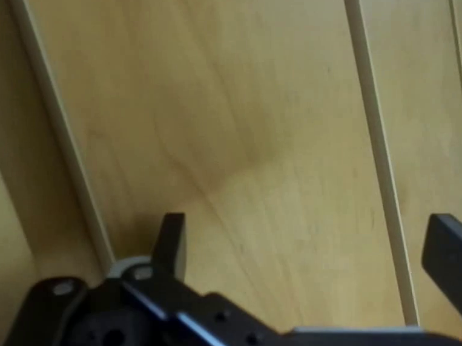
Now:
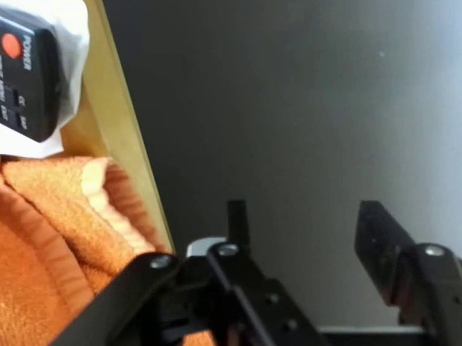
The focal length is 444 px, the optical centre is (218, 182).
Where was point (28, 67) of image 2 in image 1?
out of view
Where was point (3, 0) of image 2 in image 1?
out of view
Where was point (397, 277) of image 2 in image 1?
on the gripper
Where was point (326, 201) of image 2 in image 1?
out of view
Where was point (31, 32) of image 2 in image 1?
out of view
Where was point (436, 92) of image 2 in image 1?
out of view
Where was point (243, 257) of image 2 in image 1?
on the gripper
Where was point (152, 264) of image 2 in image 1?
on the gripper
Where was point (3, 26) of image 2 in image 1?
out of view
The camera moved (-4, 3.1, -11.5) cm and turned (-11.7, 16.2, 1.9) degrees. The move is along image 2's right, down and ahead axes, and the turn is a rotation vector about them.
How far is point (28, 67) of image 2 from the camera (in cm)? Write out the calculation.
Same point in image 1: out of view, so can't triangulate
Depth ≈ 16.7 cm
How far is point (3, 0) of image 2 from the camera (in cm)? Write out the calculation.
Same point in image 1: out of view, so can't triangulate
Depth ≈ 16.9 cm
